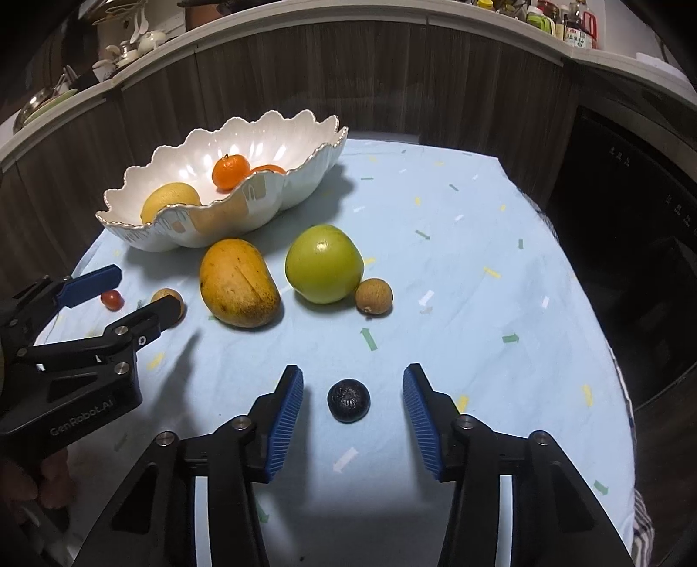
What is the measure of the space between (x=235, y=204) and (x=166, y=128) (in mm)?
789

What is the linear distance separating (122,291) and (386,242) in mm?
249

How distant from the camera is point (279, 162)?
1.025 ft

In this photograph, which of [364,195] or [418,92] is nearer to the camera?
[364,195]

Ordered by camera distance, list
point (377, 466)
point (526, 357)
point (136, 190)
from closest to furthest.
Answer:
point (377, 466) → point (526, 357) → point (136, 190)

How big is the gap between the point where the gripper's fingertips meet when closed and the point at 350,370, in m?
0.014

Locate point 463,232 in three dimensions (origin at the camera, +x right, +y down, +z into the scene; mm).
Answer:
(99, -61, 219)

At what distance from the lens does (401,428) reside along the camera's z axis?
12.0cm

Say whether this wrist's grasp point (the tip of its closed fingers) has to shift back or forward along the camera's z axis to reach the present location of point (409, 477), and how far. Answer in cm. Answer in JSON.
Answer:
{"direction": "back", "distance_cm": 2.5}

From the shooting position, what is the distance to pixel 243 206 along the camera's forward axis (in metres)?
0.170

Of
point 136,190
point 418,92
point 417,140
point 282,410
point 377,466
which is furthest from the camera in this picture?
point 417,140

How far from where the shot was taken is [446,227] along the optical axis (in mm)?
225

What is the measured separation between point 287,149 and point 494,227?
27.4 centimetres

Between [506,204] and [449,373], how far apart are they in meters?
0.218

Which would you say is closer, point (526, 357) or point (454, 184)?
point (526, 357)

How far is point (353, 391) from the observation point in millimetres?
124

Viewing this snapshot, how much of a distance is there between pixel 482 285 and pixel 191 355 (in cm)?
20.5

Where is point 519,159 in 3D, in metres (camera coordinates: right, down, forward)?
(0.451, -0.382, 0.546)

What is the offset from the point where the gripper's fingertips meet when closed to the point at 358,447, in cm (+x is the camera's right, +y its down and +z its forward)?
(0.2, 3.3, -1.4)

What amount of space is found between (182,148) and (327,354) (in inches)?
14.61

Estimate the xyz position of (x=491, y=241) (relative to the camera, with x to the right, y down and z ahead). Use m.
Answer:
(0.123, -0.053, 0.210)

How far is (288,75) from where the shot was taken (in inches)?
18.29

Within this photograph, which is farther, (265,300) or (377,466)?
(265,300)

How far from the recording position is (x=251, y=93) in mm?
500

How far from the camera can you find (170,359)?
5.71 inches

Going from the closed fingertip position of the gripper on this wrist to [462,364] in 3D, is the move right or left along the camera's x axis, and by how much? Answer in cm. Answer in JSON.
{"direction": "right", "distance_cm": 6.2}

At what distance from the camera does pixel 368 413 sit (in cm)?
12.6
